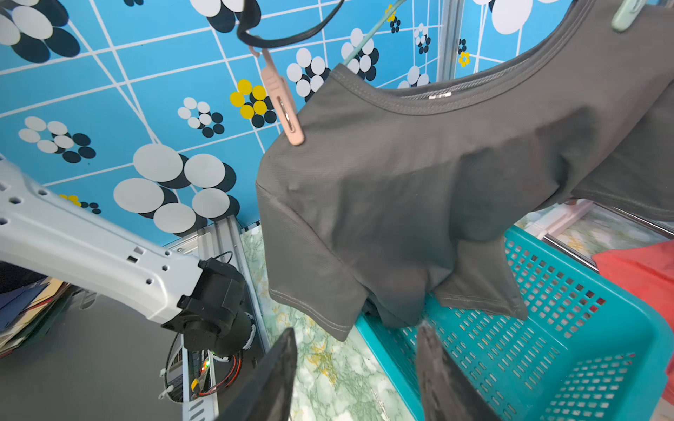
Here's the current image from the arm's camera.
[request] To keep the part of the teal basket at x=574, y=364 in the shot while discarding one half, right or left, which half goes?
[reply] left
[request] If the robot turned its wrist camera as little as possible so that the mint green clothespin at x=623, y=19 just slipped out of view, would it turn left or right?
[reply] left
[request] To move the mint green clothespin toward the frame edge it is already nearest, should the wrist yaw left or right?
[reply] left
